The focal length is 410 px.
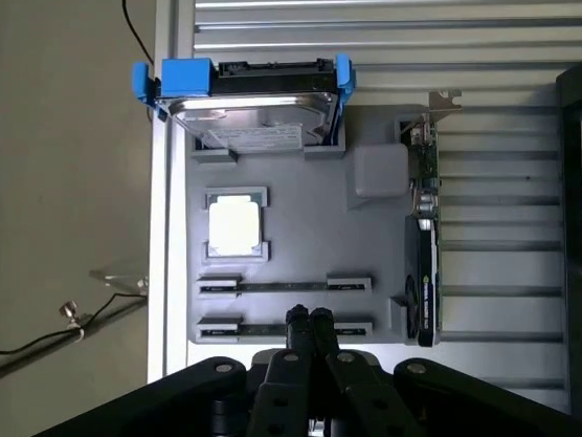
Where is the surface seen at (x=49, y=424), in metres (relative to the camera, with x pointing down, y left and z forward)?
(0.637, 0.745, 1.249)

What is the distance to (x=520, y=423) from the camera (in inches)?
3.29

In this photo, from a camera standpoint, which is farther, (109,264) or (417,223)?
(109,264)

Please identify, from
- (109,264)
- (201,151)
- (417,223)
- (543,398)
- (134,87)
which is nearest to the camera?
(134,87)

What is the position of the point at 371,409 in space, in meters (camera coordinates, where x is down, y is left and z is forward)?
(0.039, -0.016, 0.084)

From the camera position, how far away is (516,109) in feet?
1.192

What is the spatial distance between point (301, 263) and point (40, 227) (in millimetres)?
1216

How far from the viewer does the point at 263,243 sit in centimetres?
34.9

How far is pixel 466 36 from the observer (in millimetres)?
367

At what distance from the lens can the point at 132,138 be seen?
4.165ft

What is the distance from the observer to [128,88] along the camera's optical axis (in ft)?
4.190

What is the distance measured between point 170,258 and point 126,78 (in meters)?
1.106

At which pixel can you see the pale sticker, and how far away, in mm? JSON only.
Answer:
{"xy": [258, 140], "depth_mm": 306}

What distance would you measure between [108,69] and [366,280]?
1.262 meters

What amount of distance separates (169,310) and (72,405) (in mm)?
1148

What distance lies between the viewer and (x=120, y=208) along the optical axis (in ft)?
4.139

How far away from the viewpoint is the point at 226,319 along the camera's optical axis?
356 millimetres

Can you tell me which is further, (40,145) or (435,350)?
(40,145)
